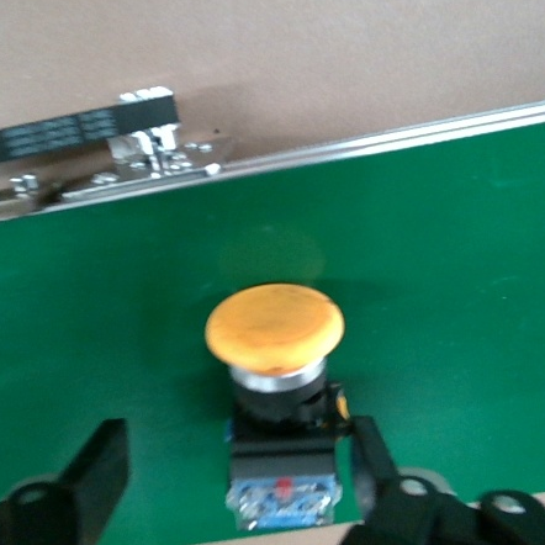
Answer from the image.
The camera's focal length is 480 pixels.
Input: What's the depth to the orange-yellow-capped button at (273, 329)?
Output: 5.5 in
